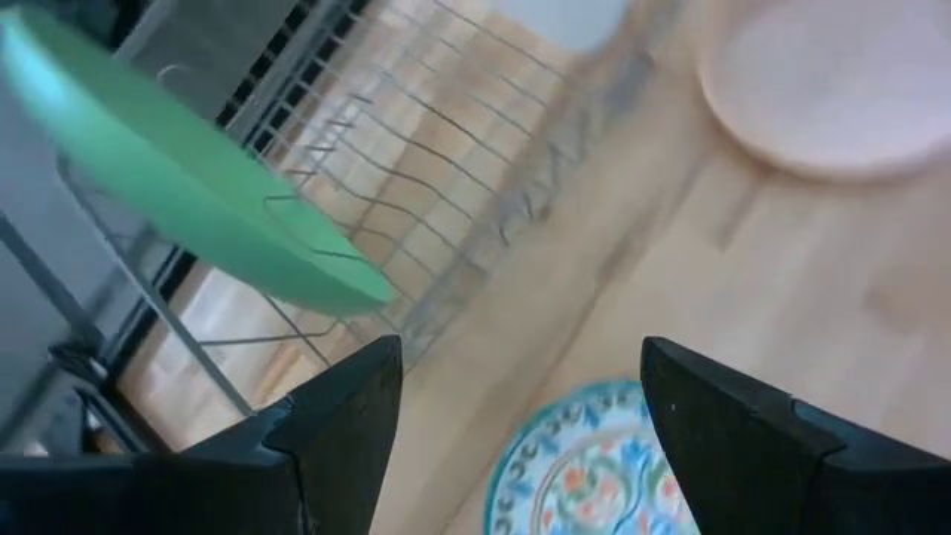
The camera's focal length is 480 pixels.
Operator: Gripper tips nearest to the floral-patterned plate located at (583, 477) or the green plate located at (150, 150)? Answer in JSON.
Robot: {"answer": "green plate"}
